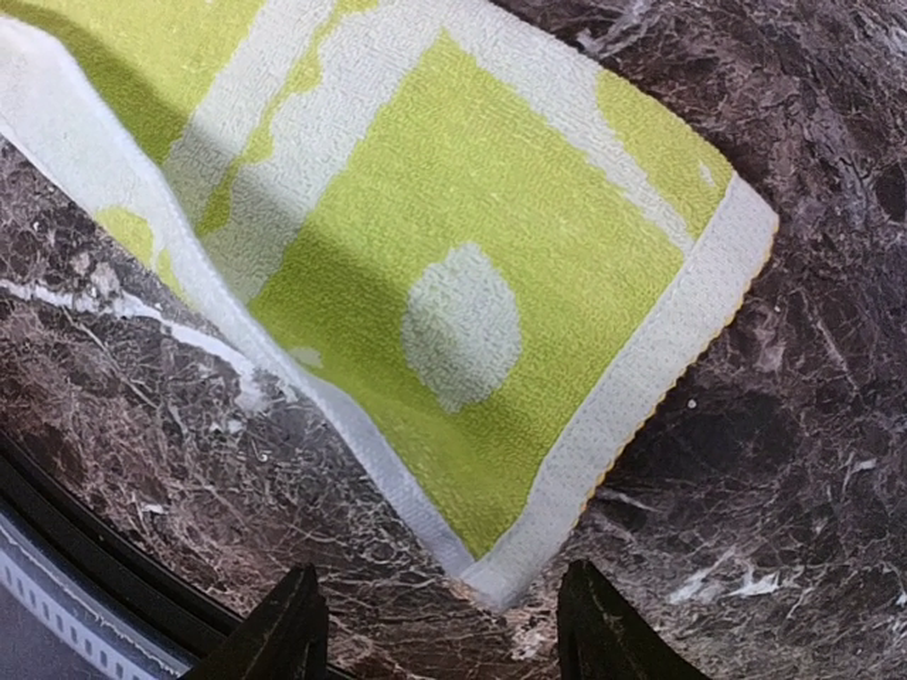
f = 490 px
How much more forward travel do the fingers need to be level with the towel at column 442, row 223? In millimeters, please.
50 mm
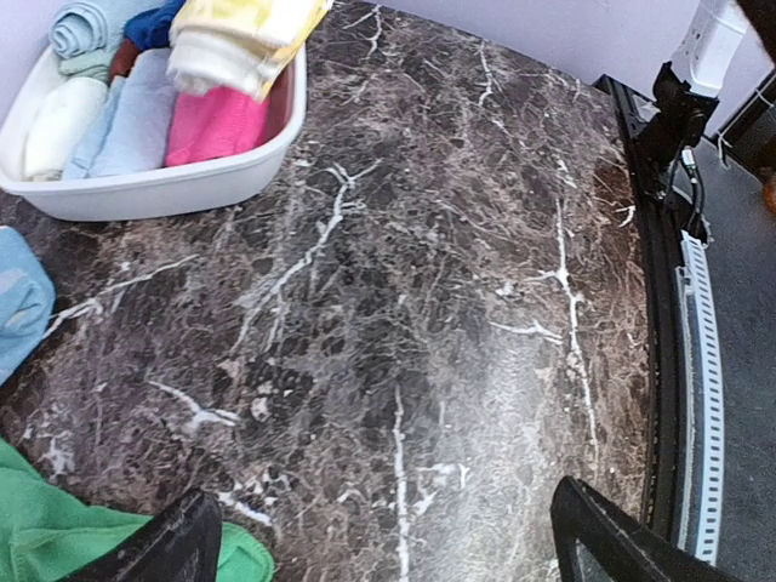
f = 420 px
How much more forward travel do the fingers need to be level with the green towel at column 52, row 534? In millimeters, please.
30 mm
